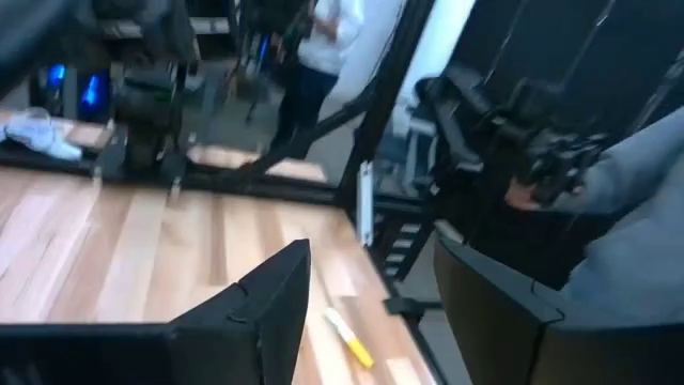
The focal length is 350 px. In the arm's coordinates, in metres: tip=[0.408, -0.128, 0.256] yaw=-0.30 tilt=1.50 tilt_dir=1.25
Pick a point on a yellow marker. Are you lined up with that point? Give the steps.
Yellow marker: at (347, 337)
Spot straight below the gripper: below the image
Gap right in the image ≈ 0.063 m
Gap up in the image ≈ 0.212 m
Image right, in the arm's axes = (cos(yaw), sin(yaw)) = (cos(-0.30), sin(-0.30)) = (0.955, -0.296)
Image up, in the arm's axes = (-sin(yaw), cos(yaw)) = (0.296, 0.955)
Move = gap right · image right + gap up · image up = 0.063 · (0.955, -0.296) + 0.212 · (0.296, 0.955) = (0.123, 0.184) m
Goal = tip + move = (0.408, -0.128) + (0.123, 0.184) = (0.531, 0.056) m
Distance to move = √(0.123² + 0.184²) = 0.221 m
Lined up (within 0.02 m)? 0.221 ≥ 0.02, so no
